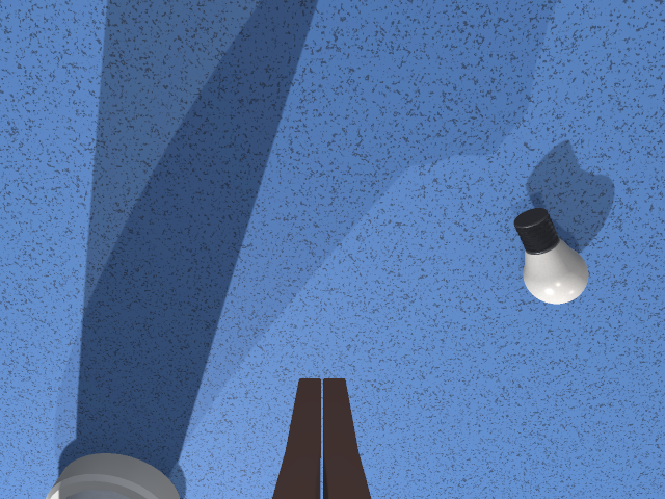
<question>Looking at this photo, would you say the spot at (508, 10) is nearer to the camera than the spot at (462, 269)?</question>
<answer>yes</answer>
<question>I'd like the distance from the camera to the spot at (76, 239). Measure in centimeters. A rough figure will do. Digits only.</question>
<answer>26</answer>
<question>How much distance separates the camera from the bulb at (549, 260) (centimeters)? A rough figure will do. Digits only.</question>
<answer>23</answer>
